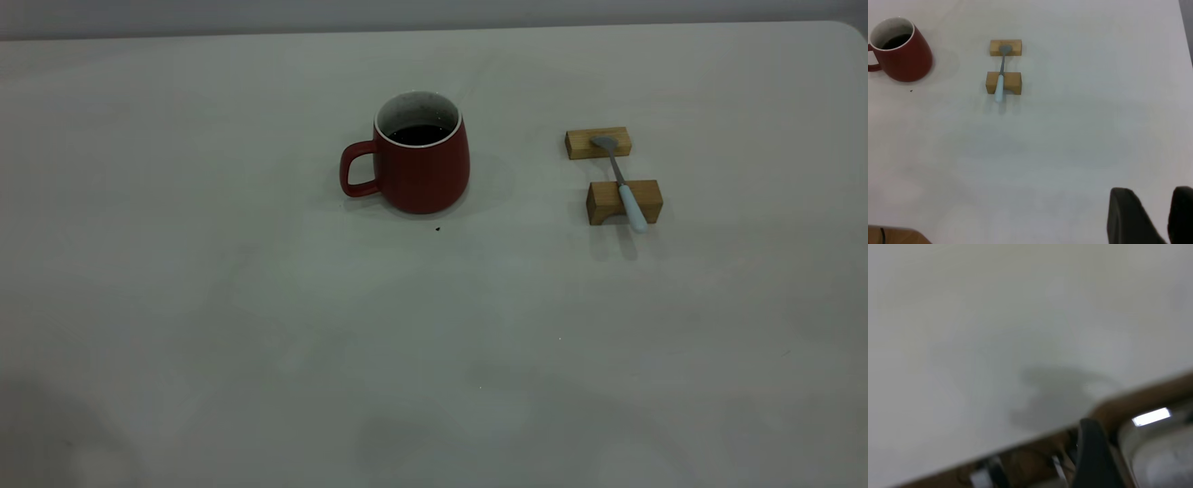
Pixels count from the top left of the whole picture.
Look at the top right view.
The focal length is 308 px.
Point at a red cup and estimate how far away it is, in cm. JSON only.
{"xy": [902, 51], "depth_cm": 52.0}
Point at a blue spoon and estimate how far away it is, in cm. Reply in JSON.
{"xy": [1001, 76], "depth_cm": 53.2}
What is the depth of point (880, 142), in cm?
52.5
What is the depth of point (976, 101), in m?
0.555
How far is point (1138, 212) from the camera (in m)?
0.102
